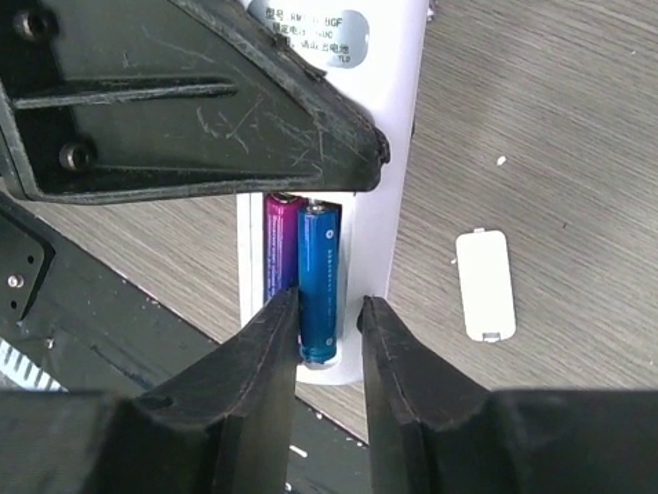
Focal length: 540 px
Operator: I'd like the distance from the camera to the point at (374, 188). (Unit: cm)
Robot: 12.0 centimeters
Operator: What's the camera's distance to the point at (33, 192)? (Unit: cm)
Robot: 12.4 centimeters
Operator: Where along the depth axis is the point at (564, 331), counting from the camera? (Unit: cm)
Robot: 29.3 centimeters
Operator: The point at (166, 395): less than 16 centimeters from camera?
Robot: Yes
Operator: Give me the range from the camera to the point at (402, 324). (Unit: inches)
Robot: 4.6 inches
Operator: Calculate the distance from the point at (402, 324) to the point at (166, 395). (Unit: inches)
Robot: 2.2 inches
